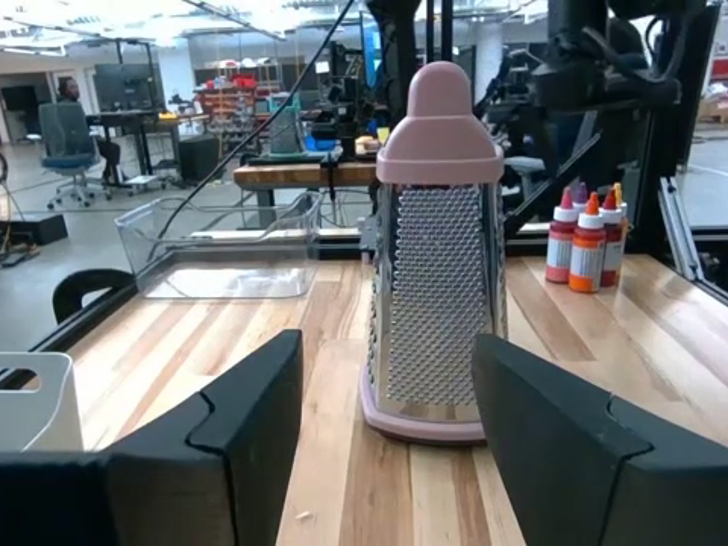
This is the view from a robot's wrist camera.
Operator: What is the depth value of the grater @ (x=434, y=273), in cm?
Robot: Approximately 32.3 centimetres.
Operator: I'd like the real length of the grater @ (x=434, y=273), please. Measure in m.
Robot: Best guess, 0.254 metres.
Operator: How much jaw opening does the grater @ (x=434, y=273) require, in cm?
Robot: About 8.4 centimetres.
